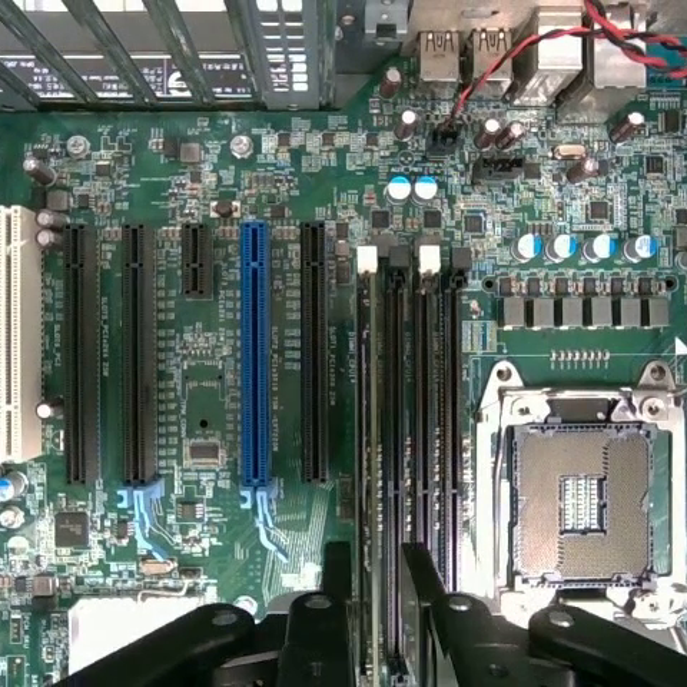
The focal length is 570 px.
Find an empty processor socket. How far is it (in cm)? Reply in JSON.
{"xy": [578, 494], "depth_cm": 20.2}
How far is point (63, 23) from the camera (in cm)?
15.2
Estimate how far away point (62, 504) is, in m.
0.201
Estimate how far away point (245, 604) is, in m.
0.202
